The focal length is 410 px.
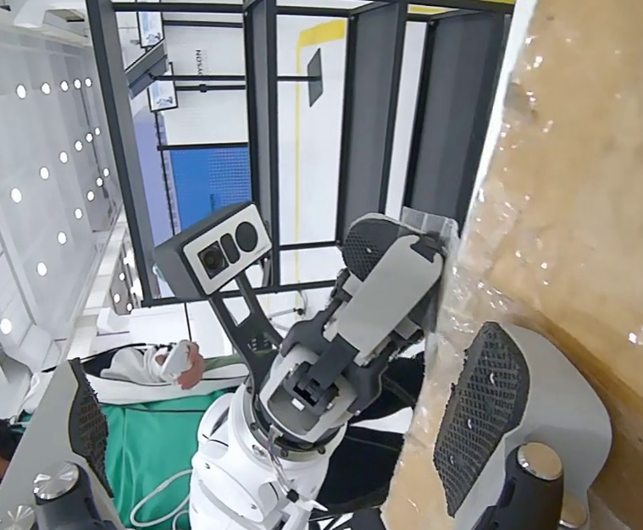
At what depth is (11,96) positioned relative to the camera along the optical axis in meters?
4.787

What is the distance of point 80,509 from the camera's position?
6.8 centimetres

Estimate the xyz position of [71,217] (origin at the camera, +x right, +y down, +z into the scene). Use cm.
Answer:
(-337.8, -63.1, 543.6)

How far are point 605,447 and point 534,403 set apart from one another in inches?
0.70

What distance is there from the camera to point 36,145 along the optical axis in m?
5.059

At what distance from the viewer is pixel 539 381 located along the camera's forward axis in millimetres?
76

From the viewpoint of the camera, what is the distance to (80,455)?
8.4 centimetres

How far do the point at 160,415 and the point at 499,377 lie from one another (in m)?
0.813

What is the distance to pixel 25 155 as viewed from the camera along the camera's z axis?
4886 mm

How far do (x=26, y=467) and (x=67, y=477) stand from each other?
15 mm

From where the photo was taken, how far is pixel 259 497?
292 millimetres

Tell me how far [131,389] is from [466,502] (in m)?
0.859

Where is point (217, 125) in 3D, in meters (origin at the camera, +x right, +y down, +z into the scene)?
(-1.055, -1.334, 4.113)

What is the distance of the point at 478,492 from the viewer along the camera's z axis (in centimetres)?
7.0

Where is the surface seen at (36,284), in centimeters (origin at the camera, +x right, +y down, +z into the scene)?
(-343.9, 22.4, 474.5)

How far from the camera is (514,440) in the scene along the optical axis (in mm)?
71
